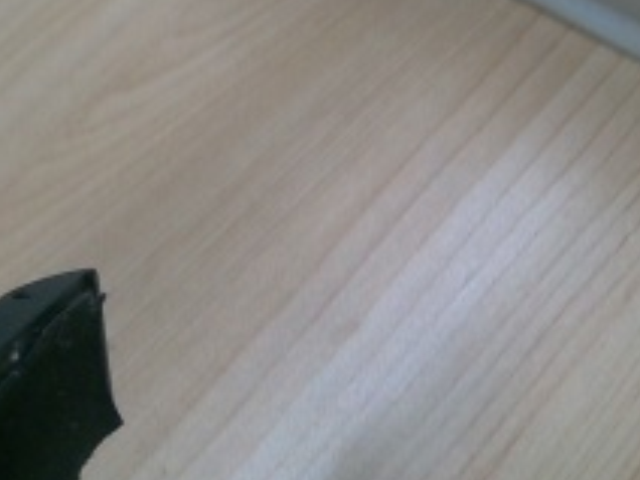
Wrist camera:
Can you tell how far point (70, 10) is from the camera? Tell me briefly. Depth: 259 millimetres.
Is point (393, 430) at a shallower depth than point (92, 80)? Yes.
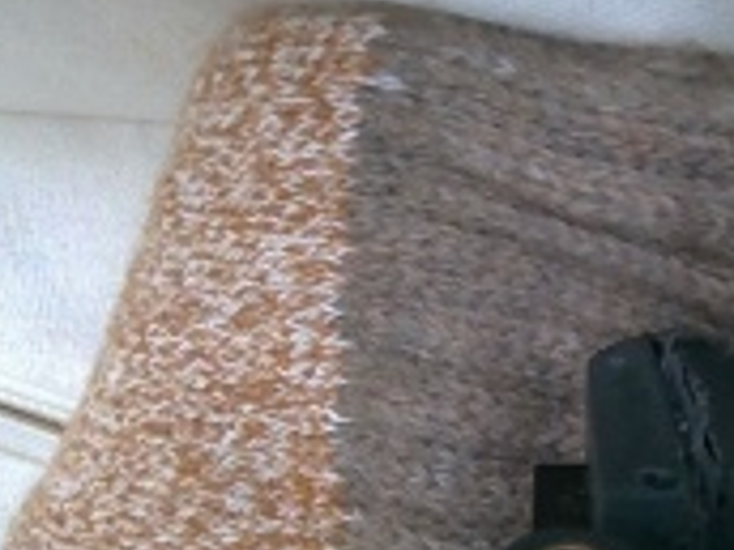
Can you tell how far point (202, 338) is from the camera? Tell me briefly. Depth: 117 millimetres.
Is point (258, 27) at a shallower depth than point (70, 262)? Yes.
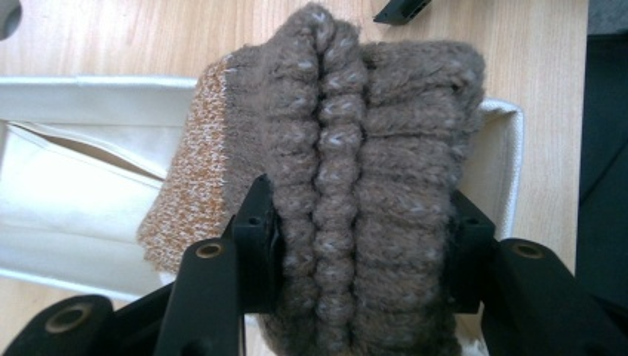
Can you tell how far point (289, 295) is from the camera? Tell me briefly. Depth: 83 millimetres.
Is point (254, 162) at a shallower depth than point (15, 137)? Yes.
